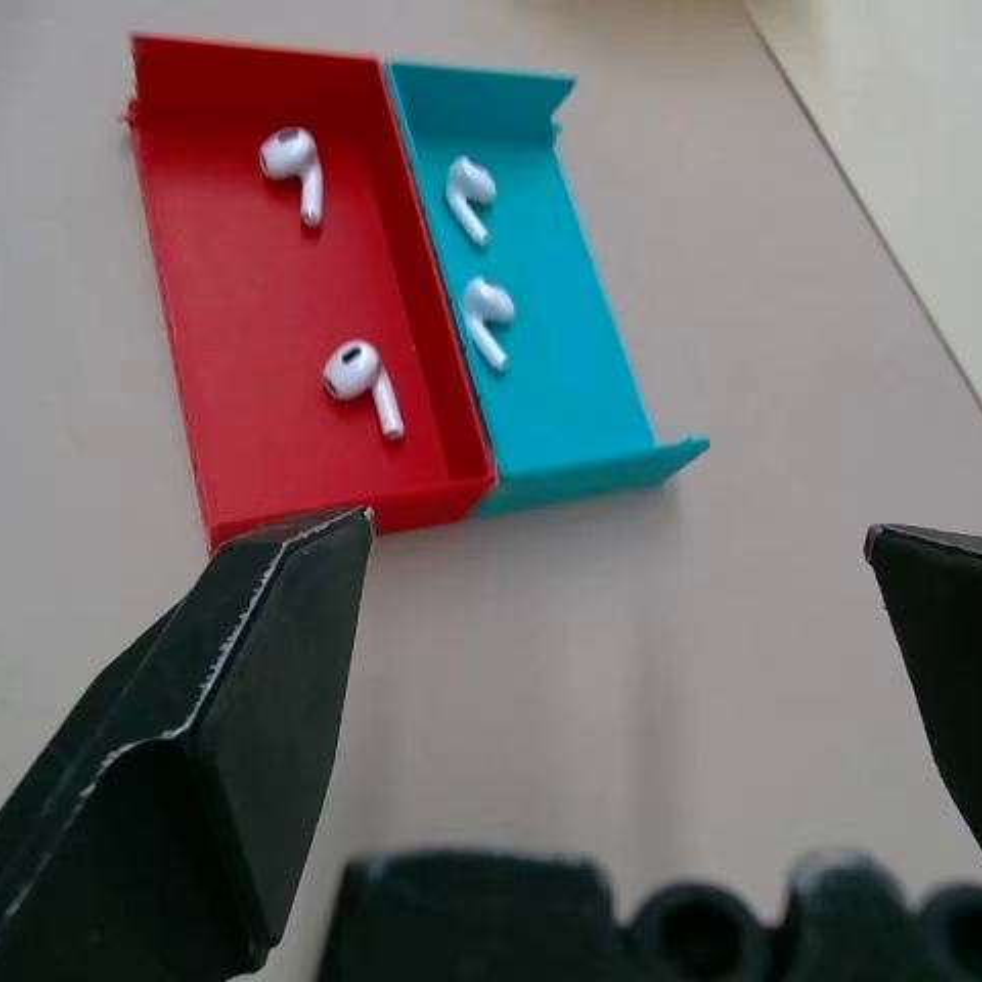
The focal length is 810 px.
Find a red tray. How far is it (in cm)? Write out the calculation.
Pixel: (262, 295)
Edge pixels: (164, 303), (430, 253)
Span in the image = sqrt((430 - 164)^2 + (303 - 253)^2) = 271 px
Real span ≈ 7.8 cm
Distance = focal length * real span / span in the image = 810 * 7.8 / 271 = 23.3 cm
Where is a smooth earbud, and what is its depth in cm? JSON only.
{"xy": [471, 183], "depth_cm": 28.0}
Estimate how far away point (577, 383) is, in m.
0.277
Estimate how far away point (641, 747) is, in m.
0.241
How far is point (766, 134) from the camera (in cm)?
37.7
